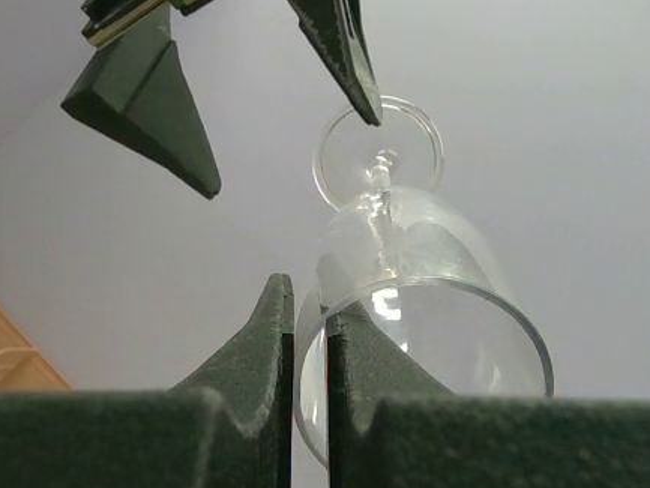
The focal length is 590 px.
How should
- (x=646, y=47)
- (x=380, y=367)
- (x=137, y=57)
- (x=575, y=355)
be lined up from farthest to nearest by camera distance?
(x=646, y=47) > (x=575, y=355) > (x=137, y=57) > (x=380, y=367)

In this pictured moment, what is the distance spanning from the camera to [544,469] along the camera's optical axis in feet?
0.108

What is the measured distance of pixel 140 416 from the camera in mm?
35

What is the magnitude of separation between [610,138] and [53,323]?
721 mm

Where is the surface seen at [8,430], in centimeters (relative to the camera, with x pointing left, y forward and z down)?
(1.8, 3.4, 1.1)

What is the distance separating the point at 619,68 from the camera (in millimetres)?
727

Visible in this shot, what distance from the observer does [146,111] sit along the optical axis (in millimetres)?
266

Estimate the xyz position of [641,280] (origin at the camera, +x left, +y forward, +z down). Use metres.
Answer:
(-0.368, 0.688, 0.042)

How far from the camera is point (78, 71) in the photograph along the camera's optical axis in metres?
0.788

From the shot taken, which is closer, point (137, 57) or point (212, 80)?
point (137, 57)

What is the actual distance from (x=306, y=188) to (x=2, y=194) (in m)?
0.398

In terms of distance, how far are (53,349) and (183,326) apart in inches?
6.41

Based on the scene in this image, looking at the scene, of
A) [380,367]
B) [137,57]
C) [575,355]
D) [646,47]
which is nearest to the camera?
[380,367]

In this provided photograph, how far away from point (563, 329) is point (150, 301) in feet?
1.626

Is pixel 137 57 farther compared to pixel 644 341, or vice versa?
pixel 644 341

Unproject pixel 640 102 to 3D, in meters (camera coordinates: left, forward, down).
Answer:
(-0.388, 0.720, -0.174)

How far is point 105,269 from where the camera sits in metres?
0.743

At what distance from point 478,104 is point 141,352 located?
1.684 feet

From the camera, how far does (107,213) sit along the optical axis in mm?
756

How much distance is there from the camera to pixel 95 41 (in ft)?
0.752

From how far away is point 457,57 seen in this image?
73.0 centimetres

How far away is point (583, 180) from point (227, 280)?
1.478 feet
